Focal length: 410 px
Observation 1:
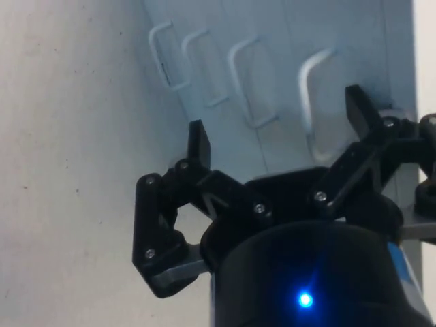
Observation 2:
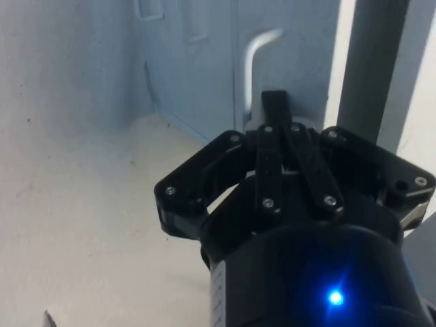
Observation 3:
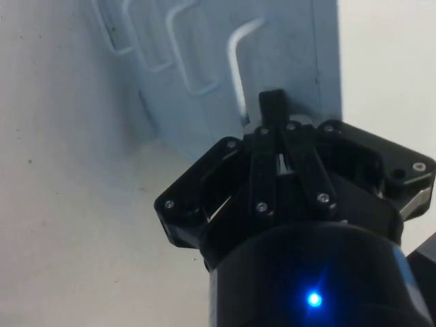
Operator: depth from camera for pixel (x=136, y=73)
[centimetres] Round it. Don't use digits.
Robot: Fifty centimetres
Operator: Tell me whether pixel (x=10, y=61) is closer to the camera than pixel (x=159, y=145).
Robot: Yes
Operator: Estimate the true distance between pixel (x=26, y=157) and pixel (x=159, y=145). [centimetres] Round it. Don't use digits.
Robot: Seventeen centimetres
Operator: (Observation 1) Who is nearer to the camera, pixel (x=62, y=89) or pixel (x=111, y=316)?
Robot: Pixel (x=62, y=89)
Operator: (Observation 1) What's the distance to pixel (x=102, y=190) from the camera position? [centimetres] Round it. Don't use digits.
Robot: Fifty-one centimetres
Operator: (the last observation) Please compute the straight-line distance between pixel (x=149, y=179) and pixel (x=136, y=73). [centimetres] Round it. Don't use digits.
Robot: Sixteen centimetres
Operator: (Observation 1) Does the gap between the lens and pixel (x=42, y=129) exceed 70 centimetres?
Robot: No
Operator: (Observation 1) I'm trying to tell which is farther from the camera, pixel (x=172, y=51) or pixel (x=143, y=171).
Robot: Pixel (x=143, y=171)
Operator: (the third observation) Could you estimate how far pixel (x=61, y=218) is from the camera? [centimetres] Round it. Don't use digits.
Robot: Fifty-four centimetres
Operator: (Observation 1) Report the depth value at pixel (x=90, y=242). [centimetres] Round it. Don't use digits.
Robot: Fifty-three centimetres
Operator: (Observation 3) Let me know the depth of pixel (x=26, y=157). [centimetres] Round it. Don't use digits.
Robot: Forty-eight centimetres
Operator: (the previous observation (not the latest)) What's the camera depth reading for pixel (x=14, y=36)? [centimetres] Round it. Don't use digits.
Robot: Forty-two centimetres
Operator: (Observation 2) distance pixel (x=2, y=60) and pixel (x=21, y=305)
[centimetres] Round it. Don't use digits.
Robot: Thirty-five centimetres
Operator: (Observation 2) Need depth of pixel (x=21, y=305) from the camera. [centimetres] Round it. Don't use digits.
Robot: Fifty-nine centimetres
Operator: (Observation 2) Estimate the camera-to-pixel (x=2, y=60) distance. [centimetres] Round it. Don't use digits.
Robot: Forty-two centimetres
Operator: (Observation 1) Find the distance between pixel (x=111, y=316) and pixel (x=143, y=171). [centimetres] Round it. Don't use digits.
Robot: Twenty-two centimetres
